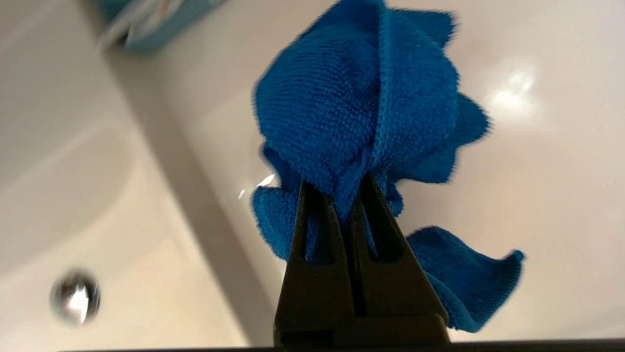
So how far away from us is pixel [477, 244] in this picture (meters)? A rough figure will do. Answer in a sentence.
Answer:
It's about 0.26 metres away.
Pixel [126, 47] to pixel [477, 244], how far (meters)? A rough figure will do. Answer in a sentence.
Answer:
They're about 0.37 metres apart.
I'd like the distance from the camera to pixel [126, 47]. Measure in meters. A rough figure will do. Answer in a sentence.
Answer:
I'd estimate 0.30 metres.
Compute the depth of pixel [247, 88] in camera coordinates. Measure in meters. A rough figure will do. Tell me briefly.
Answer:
Roughly 0.31 metres.
